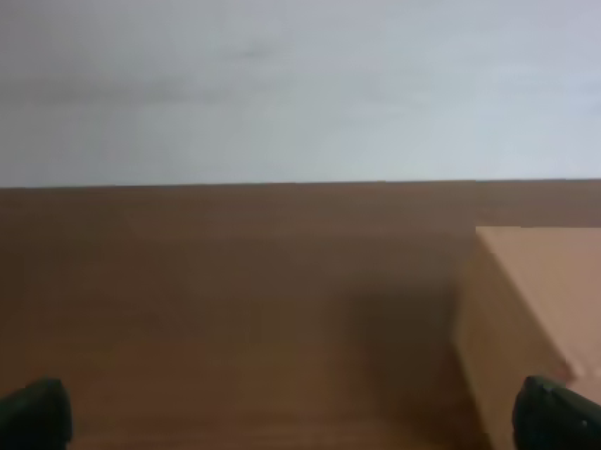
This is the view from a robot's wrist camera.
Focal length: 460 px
The spot at pixel x=21, y=166 nearer to the lens than the spot at pixel x=289, y=431?
No.
The spot at pixel x=324, y=215 nearer to the lens than the spot at pixel x=6, y=404?
No.
What depth does the camera see the spot at pixel x=348, y=68 at?
56.5 centimetres or so.
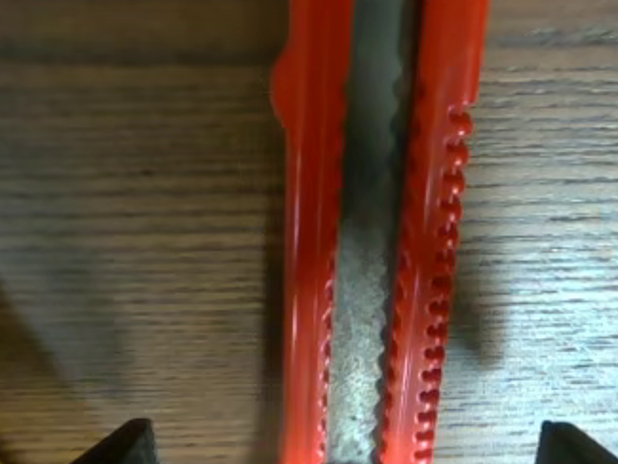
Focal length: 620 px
What depth does the camera see the spot at pixel x=383, y=442 at?
10.1 centimetres or so.
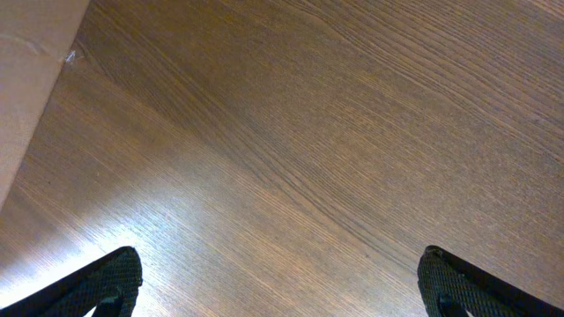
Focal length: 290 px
What depth does the camera see the spot at pixel x=233, y=83 at?
31.7 centimetres or so.
